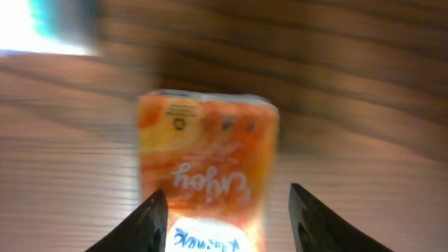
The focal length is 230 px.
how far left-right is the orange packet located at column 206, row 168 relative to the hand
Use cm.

Left by 0.6 centimetres

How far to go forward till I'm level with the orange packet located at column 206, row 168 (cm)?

0.8 centimetres

